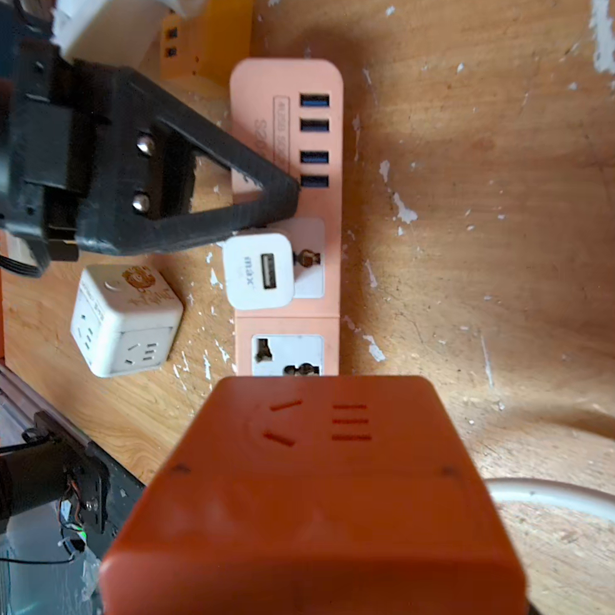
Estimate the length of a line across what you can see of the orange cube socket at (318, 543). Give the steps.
Physical span ≈ 5.6 cm
Edges: (114, 543), (511, 543)
Apparent span = 511 - 114 = 397 px
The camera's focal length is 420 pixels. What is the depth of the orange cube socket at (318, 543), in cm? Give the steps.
Distance from the camera = focal length × physical span / apparent span = 420 × 5.6 / 397 = 5.9 cm
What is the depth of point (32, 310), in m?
0.545
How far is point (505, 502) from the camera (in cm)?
17.6
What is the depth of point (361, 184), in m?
0.209
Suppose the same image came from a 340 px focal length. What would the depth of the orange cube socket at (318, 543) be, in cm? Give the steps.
Distance from the camera = focal length × physical span / apparent span = 340 × 5.6 / 397 = 4.8 cm
